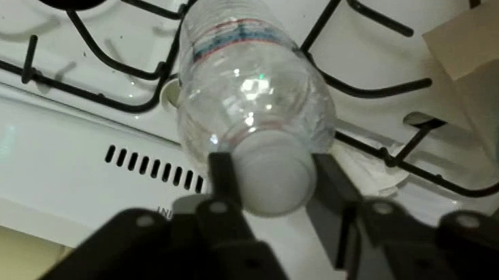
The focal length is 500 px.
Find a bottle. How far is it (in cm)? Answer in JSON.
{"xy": [254, 102], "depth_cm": 17.7}
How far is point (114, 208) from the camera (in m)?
0.423
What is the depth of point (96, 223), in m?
0.412
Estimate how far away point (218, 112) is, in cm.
18.2
